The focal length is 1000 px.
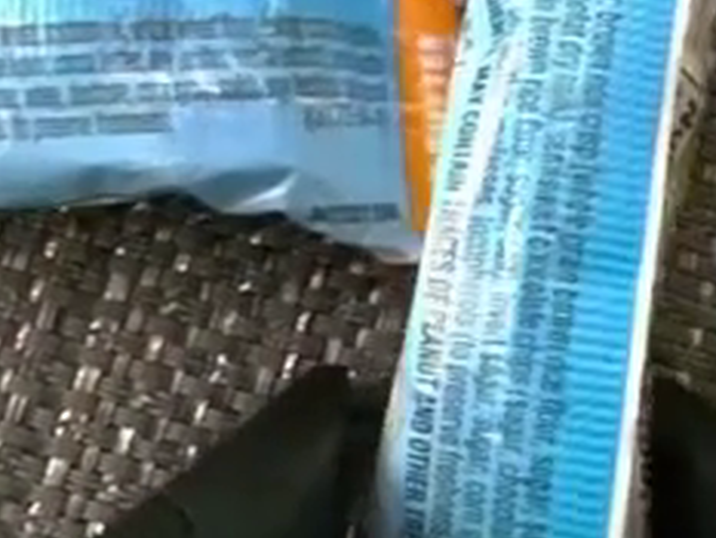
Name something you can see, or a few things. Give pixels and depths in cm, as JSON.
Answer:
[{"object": "blue bar", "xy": [545, 216], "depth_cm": 8.1}]

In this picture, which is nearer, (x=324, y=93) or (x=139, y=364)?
(x=324, y=93)

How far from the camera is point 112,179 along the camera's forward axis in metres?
0.095

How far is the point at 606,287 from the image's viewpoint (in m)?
0.079

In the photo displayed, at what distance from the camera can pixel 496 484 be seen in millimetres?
81

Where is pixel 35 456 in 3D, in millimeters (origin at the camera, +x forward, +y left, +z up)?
(115, 36, -21)

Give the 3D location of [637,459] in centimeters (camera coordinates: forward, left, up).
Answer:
(8.0, -2.3, -1.6)

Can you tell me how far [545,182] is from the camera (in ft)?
0.268

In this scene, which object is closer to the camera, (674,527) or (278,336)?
(674,527)

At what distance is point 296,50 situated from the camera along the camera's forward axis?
94 millimetres

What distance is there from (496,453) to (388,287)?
0.120ft

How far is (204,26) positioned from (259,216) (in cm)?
2.8

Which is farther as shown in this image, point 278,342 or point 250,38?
point 278,342

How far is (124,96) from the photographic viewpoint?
0.305ft

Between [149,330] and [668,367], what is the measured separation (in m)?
0.060

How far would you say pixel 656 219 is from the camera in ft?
0.258

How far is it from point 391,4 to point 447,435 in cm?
4.2

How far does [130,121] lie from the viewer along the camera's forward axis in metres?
0.093
